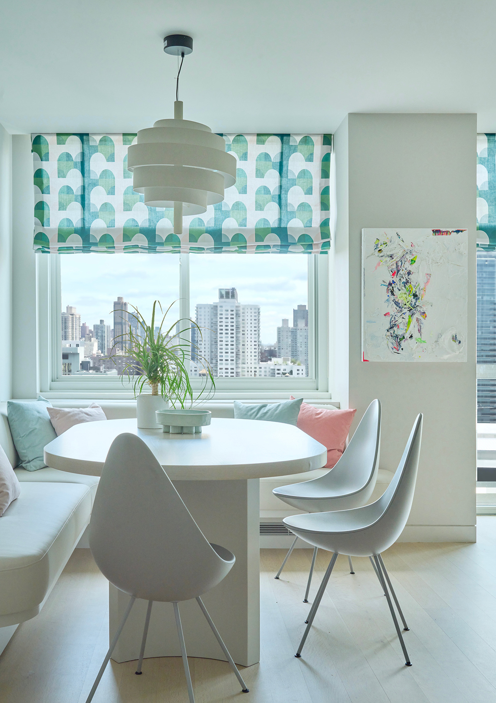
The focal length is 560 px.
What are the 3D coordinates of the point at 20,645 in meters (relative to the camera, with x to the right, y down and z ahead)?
(-0.90, 1.16, 2.22)

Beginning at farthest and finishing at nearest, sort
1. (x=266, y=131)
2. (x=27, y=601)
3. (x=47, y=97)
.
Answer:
(x=266, y=131), (x=47, y=97), (x=27, y=601)

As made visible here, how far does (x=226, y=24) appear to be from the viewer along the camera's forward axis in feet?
8.52

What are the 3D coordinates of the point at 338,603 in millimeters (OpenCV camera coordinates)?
(421, 1170, 2621)

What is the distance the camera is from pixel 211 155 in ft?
6.77

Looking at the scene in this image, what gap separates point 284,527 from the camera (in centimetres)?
338

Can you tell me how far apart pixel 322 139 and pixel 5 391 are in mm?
2861

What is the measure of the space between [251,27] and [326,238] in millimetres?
1686

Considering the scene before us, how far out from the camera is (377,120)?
3666 millimetres

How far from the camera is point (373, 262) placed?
3643 mm

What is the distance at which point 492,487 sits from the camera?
4.22m

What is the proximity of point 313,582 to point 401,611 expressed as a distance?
2.15 feet

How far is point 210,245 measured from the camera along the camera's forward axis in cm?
408

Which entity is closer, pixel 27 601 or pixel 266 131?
pixel 27 601

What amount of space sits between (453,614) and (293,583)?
765 mm

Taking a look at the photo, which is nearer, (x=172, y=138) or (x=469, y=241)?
(x=172, y=138)

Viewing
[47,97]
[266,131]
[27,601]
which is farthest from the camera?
[266,131]

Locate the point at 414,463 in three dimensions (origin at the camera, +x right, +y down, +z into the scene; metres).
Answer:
(0.59, 0.40, 2.00)

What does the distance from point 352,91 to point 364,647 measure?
9.55ft

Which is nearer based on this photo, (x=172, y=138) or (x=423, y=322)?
(x=172, y=138)

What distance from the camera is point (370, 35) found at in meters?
2.71

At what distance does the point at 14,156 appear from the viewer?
4.08 metres

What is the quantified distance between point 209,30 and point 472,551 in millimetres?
3188
